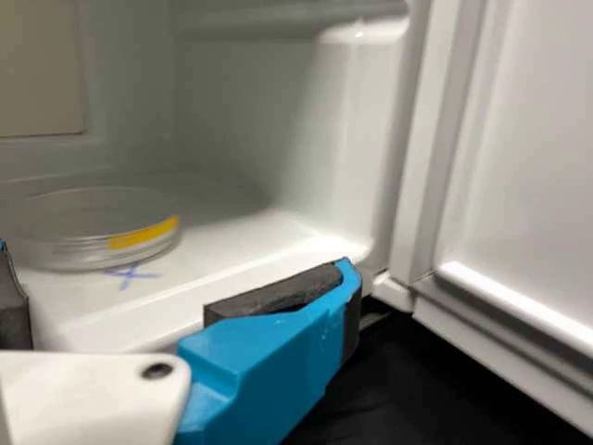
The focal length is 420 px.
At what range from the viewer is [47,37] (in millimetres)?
373

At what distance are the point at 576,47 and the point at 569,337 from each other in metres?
0.121

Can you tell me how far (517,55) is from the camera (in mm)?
195

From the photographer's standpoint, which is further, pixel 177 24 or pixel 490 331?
pixel 177 24

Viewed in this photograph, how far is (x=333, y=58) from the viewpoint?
0.274 m

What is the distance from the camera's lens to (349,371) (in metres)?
0.271

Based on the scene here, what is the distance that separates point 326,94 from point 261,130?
82mm

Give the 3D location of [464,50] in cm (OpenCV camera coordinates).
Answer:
(8.7, -8.6, 21.3)

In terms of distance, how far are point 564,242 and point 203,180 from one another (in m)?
0.318

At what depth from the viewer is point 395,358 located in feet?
0.928

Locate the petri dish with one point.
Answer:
(94,227)

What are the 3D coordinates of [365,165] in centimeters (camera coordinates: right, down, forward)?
(4.6, -3.5, 26.8)

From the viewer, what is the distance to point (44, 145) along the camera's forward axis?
1.295ft

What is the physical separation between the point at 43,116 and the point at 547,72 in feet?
1.315

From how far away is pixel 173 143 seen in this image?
47.2 cm

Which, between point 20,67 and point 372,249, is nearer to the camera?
point 372,249

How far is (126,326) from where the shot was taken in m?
0.194

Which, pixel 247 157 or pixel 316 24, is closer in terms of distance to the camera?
pixel 316 24
